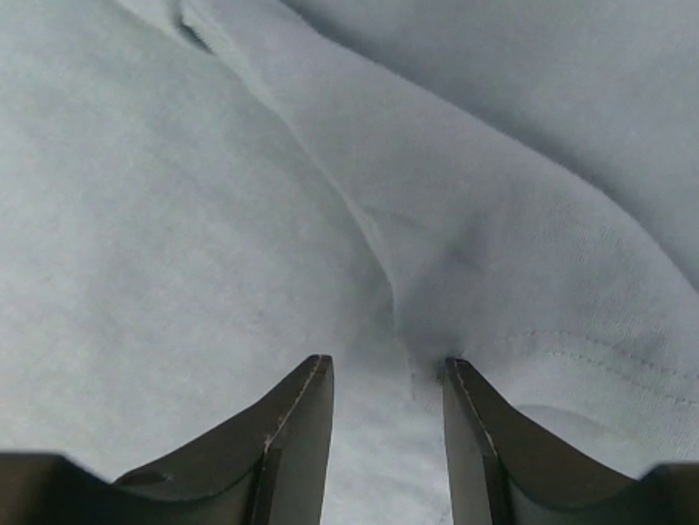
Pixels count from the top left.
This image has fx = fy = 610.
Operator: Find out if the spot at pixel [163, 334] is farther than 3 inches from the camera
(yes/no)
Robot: yes
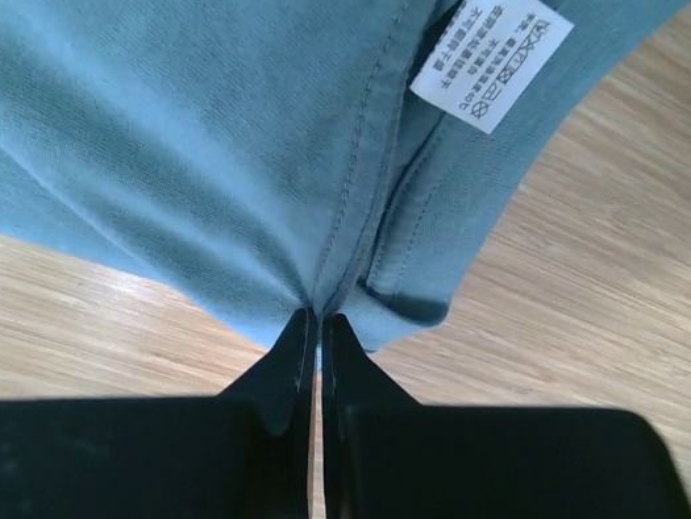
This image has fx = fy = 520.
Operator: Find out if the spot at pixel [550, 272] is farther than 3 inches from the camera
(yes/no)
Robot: yes
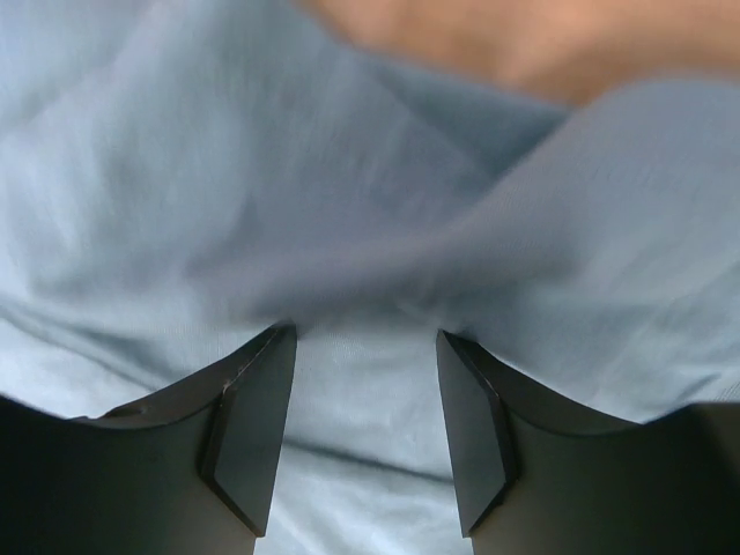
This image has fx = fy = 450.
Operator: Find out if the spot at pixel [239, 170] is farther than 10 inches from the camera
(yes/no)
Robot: no
